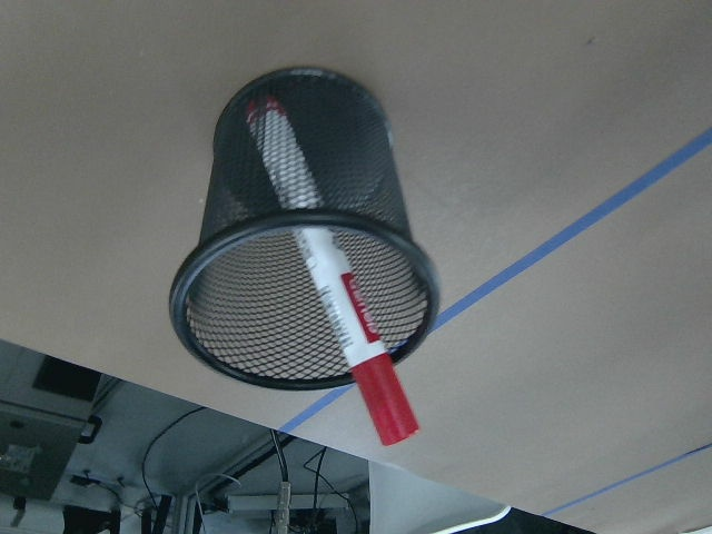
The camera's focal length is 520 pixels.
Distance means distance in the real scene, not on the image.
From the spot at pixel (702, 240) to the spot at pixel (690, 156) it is 77 millimetres.
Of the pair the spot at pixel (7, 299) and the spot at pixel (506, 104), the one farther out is the spot at pixel (7, 299).
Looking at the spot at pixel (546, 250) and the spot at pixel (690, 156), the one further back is the spot at pixel (546, 250).
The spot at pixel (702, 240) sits 327 millimetres from the camera.
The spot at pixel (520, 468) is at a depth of 565 millimetres.
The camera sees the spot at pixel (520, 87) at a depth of 240 millimetres.
